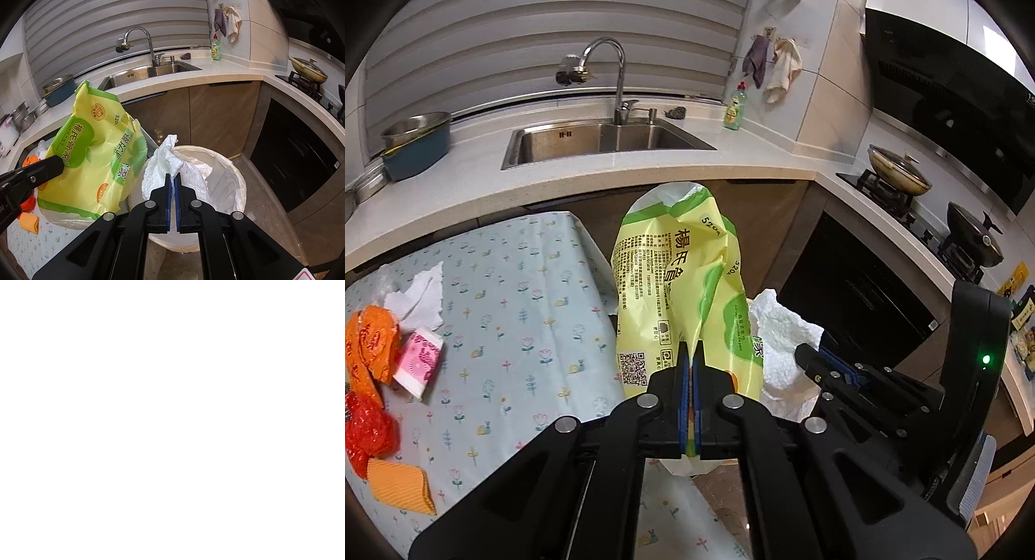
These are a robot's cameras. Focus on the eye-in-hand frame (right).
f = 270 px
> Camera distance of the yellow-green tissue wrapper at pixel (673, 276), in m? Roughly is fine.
Maybe 0.15 m.
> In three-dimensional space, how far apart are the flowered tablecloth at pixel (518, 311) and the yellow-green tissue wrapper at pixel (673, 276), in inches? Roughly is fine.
Somewhere around 10 in.
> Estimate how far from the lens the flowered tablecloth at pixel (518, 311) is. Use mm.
294 mm from the camera.
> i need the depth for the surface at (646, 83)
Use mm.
It's 874 mm away.
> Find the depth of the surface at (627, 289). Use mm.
The surface at (627, 289) sits about 150 mm away.
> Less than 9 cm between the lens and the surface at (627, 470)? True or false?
True.
